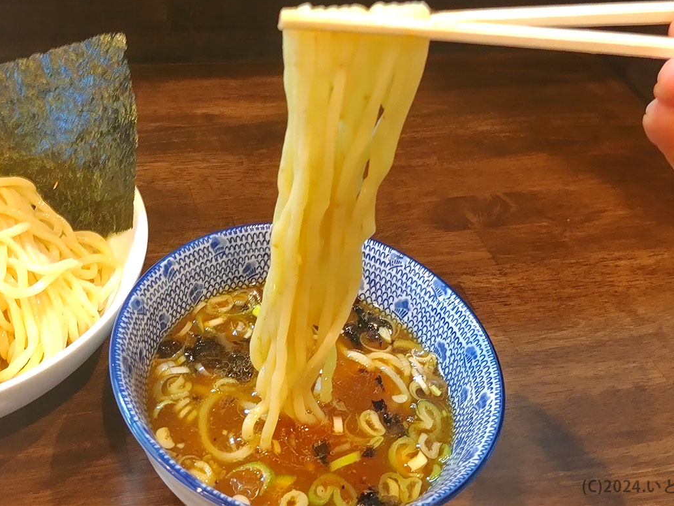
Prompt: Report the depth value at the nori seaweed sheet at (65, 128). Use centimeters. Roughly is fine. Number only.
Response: 42

